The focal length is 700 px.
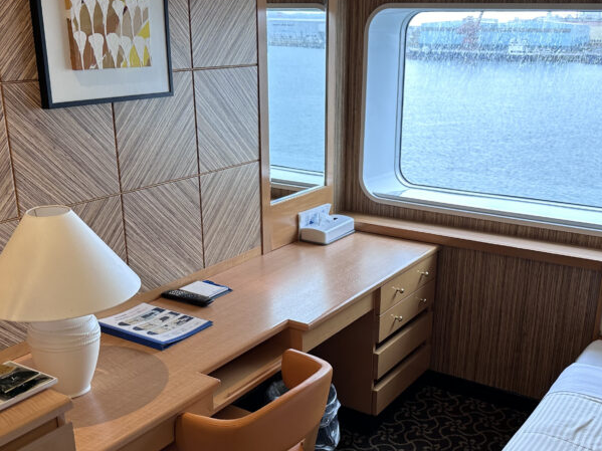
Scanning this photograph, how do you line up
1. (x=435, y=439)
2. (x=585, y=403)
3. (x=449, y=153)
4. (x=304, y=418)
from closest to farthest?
1. (x=304, y=418)
2. (x=585, y=403)
3. (x=435, y=439)
4. (x=449, y=153)

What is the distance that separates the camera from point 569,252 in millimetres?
3067

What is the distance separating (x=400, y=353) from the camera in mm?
3206

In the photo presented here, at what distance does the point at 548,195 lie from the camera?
3469 millimetres

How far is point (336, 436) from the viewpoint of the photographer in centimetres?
273

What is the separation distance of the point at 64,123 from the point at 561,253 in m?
2.10

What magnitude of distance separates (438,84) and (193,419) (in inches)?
95.3

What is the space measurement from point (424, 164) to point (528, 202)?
61 cm

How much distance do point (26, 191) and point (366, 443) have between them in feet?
5.94

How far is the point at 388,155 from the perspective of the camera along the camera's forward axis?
3.86 meters

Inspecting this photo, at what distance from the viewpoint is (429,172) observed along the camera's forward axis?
383 centimetres

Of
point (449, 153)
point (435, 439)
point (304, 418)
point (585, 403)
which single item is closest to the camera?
point (304, 418)

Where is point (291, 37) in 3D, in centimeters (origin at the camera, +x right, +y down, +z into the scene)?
(-4, -88, 338)

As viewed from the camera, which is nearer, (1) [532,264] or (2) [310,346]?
(2) [310,346]

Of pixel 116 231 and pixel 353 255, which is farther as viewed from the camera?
pixel 353 255

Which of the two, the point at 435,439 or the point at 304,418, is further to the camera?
the point at 435,439

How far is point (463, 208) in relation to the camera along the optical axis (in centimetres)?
347

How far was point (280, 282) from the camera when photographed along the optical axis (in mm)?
2846

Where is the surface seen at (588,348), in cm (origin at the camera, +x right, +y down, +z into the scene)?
(120, 51, 287)

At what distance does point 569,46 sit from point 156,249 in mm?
2065

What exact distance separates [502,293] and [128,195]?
1.79m

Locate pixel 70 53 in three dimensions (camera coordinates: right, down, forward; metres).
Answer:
(-0.70, -0.52, 2.20)

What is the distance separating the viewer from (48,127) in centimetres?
218
